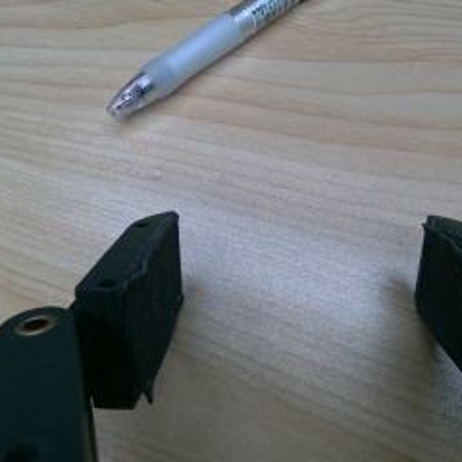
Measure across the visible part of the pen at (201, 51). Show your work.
Physical size: about 1.1 cm
Edge pixels: (191, 37), (210, 63)
Size in pixels = sqrt((210 - 191)^2 + (63 - 37)^2) = 32 px
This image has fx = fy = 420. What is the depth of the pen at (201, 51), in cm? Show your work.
Depth = focal length * physical size / size in pixels = 420 * 1.1 / 32 = 14.4 cm
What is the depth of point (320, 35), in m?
0.157
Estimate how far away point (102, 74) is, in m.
0.146
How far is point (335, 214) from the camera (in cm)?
11.9
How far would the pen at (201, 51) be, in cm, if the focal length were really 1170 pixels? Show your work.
Depth = focal length * physical size / size in pixels = 1170 * 1.1 / 32 = 40.2 cm
